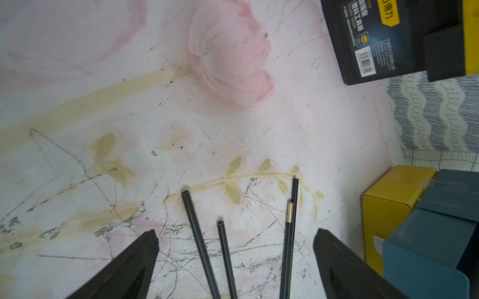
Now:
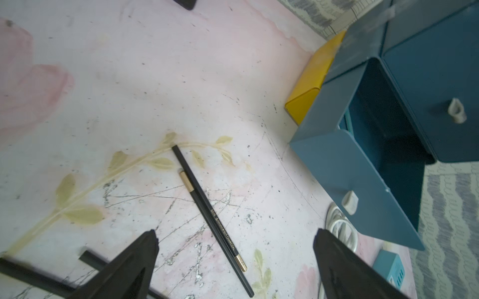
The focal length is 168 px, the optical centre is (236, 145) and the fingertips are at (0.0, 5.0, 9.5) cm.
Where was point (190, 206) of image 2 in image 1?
[280, 232]
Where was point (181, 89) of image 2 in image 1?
[316, 138]
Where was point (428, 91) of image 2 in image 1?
out of view
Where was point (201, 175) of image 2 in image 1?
[297, 212]
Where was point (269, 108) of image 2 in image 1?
[352, 189]
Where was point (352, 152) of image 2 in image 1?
[459, 297]
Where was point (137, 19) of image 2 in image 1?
[318, 72]
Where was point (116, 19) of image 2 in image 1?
[310, 65]
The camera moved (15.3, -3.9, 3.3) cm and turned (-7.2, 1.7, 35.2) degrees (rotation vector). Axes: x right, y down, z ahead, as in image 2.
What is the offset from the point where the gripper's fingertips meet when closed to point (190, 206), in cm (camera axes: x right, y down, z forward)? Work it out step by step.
In image 1: (280, 232)
Lens distortion: small
With the camera's turn undone = (280, 232) rotated by (7.2, -1.7, -35.2) degrees = (307, 170)
Disparity in x = 307 - 190 = 117 px
Pixels from centre = 307 - 236 = 71 px
Depth = (focal length * move right - pixels from centre * move ahead) / disparity = (168 * 15.3 - 71 * 3.3) / 117 = (2570.4 - 234.3) / 117 = 2336.1 / 117 = 20.0 cm
Right of the camera: about -5.5 cm
Down from the camera: about 6.7 cm
Offset = (right, down, depth) - fingertips = (-5.5, 6.7, 20.0) - (0.0, 5.0, 9.5) = (-5.5, 1.7, 10.5) cm
If I closed now, would that point be between the fingertips? no
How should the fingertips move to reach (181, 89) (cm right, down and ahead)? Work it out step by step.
In image 1: (316, 138)
Lens distortion: small
With the camera's turn undone = (316, 138) rotated by (7.2, -1.7, -35.2) degrees = (287, 74)
Disparity in x = 287 - 181 = 106 px
Pixels from centre = 287 - 236 = 51 px
Depth = (focal length * move right - pixels from centre * move ahead) / disparity = (168 * 15.3 - 51 * 3.3) / 106 = (2570.4 - 168.3) / 106 = 2402.1 / 106 = 22.7 cm
Right of the camera: about -7.3 cm
Down from the camera: about -7.1 cm
Offset = (right, down, depth) - fingertips = (-7.3, -7.1, 22.7) - (0.0, 5.0, 9.5) = (-7.3, -12.1, 13.2) cm
If I closed now, would that point be between the fingertips? no
